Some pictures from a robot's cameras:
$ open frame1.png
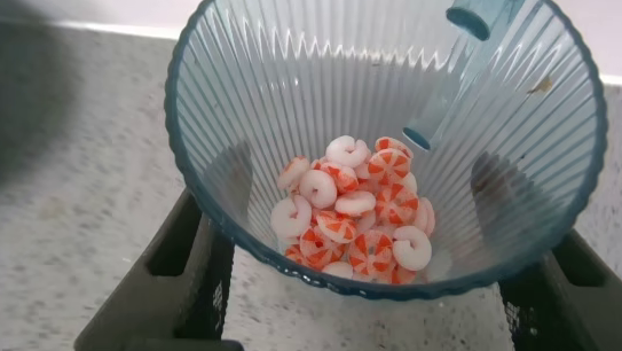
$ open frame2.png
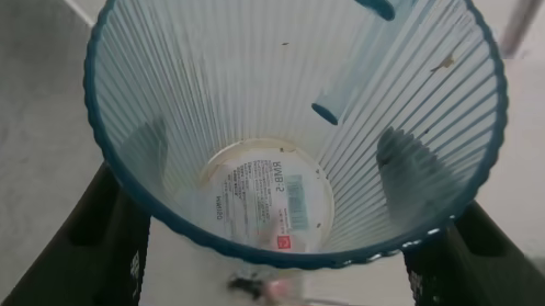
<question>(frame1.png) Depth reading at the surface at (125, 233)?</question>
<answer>221 mm</answer>
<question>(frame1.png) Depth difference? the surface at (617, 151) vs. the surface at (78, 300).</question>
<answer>32 mm</answer>
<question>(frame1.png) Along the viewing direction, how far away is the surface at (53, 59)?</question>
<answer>276 mm</answer>
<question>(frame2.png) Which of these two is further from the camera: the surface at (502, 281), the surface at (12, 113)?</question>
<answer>the surface at (12, 113)</answer>
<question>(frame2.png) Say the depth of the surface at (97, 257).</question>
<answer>72 mm</answer>
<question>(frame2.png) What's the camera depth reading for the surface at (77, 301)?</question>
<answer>63 mm</answer>
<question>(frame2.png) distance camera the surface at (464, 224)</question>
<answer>90 mm</answer>
